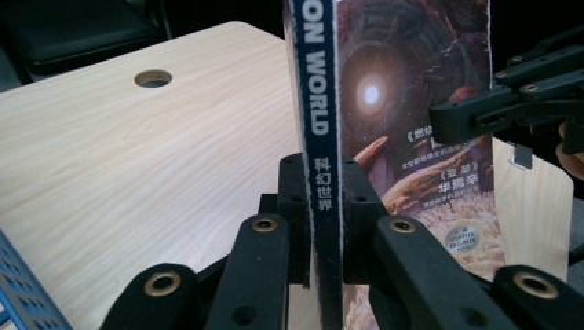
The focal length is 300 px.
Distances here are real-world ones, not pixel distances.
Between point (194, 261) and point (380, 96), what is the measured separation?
0.626 ft

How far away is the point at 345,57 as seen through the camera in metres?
0.152

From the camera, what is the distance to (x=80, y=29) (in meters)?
0.904

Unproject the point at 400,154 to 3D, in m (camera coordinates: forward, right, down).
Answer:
(0.175, 0.063, -0.006)

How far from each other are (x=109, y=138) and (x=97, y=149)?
0.063ft

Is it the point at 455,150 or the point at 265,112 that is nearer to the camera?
the point at 455,150

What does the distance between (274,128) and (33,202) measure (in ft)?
0.809

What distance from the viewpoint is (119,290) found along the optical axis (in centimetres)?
22.1

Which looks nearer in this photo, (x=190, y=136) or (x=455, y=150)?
(x=455, y=150)

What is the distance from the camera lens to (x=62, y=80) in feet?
1.278

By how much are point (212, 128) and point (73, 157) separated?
0.473 feet

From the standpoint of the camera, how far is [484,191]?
197 millimetres

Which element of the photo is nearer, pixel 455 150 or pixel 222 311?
pixel 222 311

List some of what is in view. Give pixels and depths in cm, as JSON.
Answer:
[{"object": "magazine", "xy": [413, 138], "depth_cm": 17.4}]

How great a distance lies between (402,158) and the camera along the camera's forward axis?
0.176 m

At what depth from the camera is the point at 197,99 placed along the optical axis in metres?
0.393

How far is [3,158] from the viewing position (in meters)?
0.293

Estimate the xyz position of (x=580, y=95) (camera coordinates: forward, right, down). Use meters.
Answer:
(0.140, 0.136, -0.033)
